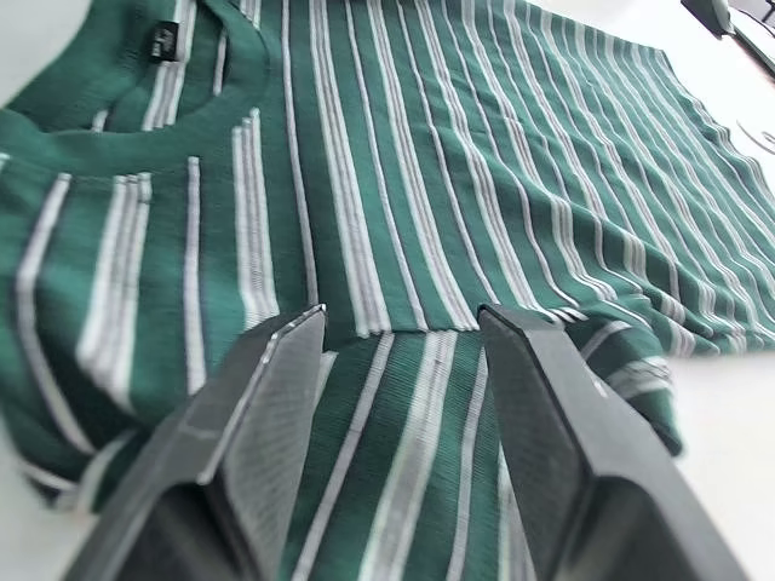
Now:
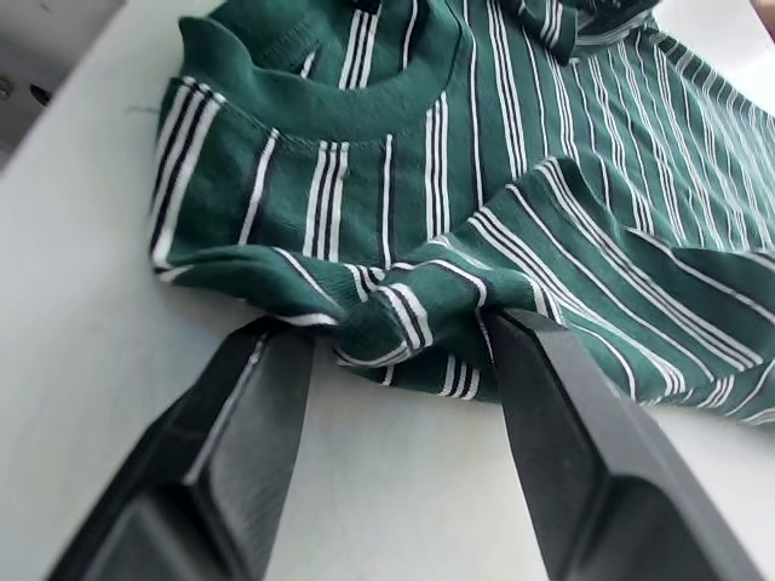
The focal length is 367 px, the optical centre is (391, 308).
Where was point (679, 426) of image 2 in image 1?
hidden
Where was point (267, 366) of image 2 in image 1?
on the gripper
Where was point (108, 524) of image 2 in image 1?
on the gripper
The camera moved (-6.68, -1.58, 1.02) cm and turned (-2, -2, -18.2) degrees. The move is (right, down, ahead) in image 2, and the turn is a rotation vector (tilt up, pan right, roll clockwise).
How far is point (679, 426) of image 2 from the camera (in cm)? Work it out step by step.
In image 1: hidden, so can't triangulate
Depth by eye ≈ 15.5 cm
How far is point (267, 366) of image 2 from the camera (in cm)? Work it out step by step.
In image 1: it moves with the camera, so can't triangulate
Depth by eye ≈ 6.9 cm
